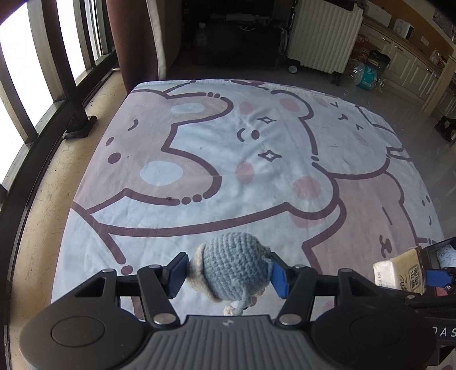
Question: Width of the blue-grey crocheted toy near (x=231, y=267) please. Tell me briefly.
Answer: The blue-grey crocheted toy near (x=231, y=267) is roughly 5.0 cm across.

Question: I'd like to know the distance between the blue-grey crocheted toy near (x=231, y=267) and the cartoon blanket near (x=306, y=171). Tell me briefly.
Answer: The blue-grey crocheted toy near (x=231, y=267) and the cartoon blanket near (x=306, y=171) are 24.5 cm apart.

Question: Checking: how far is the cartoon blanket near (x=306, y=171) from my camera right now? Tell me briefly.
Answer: The estimated depth of the cartoon blanket near (x=306, y=171) from the camera is 31.4 cm.

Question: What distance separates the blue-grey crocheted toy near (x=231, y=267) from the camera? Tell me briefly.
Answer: The camera is separated from the blue-grey crocheted toy near (x=231, y=267) by 12.2 cm.

